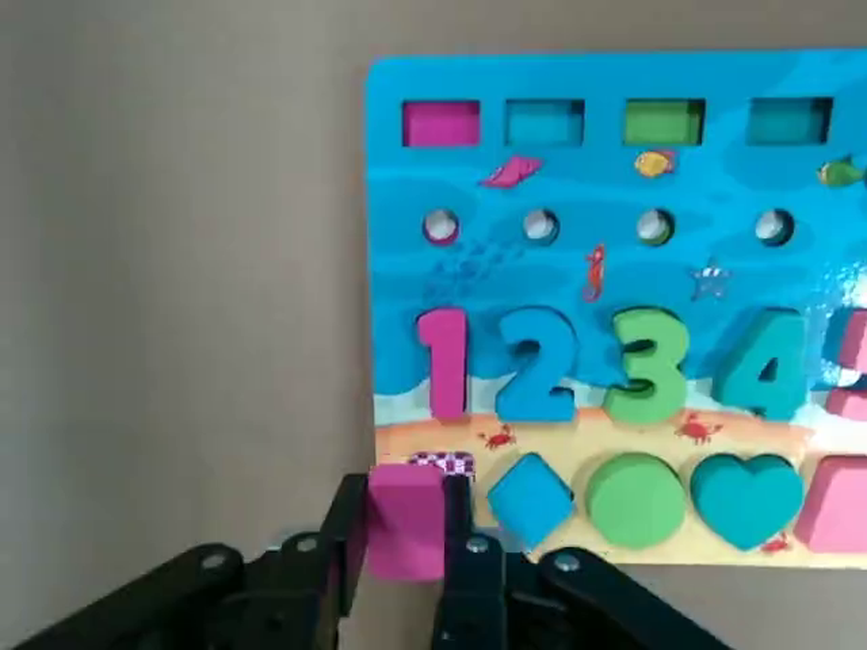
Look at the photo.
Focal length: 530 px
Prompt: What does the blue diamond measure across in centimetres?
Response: 2.8 cm

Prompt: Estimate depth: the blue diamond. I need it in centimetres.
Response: 18.8 cm

